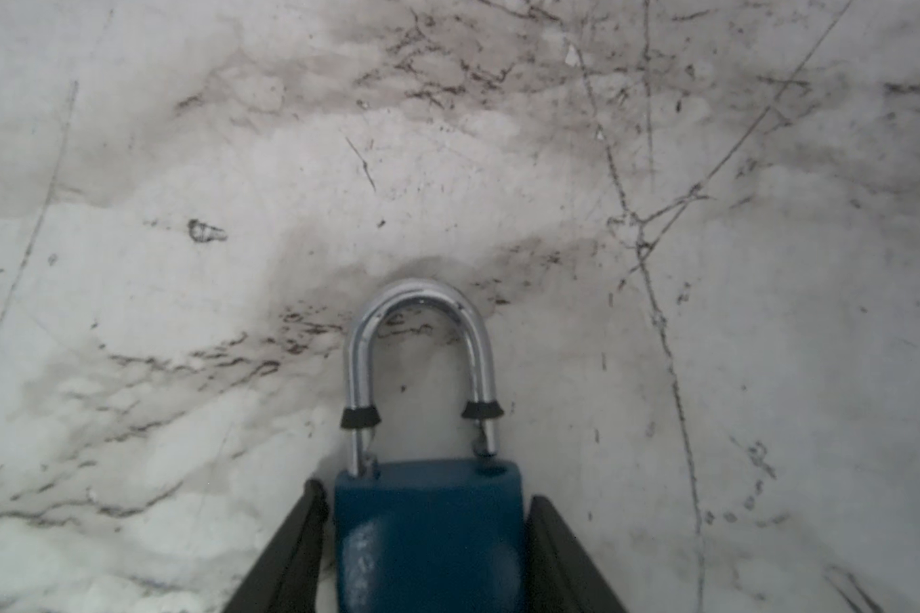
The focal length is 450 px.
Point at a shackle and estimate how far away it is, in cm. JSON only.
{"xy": [401, 294], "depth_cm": 9.9}
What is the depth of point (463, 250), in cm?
10.4
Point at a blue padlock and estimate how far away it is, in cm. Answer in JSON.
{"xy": [428, 518], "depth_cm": 8.5}
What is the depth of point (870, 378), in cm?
10.5
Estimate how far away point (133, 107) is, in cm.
10.4
